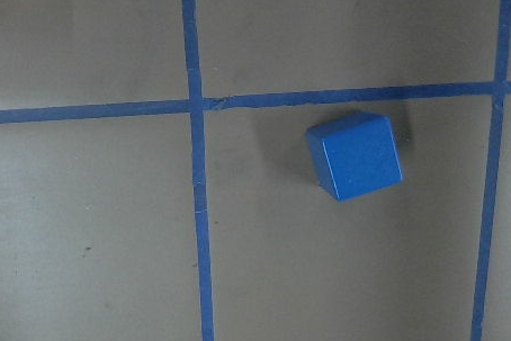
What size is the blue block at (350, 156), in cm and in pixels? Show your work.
Physical size ≈ 5.8 cm
Opposite edges: (315, 166), (394, 144)
Size in the image = sqrt((394 - 315)^2 + (166 - 144)^2) = 82 px
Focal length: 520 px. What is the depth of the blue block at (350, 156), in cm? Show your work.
Distance from the camera = focal length * physical size / size in the image = 520 * 5.8 / 82 = 36.8 cm
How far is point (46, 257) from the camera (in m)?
0.425
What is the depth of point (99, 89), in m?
0.393
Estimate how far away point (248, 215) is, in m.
0.424
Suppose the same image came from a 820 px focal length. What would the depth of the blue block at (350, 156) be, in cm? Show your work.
Distance from the camera = focal length * physical size / size in the image = 820 * 5.8 / 82 = 58.0 cm
